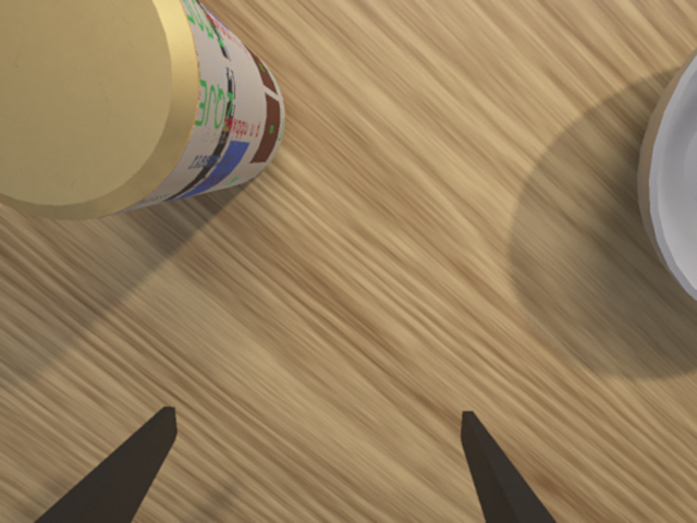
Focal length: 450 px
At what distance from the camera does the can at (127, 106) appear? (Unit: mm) approx. 95 mm
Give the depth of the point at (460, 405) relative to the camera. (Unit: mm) approx. 244 mm
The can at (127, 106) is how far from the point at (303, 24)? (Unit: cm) approx. 13.3 cm
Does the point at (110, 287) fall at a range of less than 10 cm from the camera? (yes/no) no
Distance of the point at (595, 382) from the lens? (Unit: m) approx. 0.238 m
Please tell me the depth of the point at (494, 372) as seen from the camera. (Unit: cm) approx. 23.8 cm
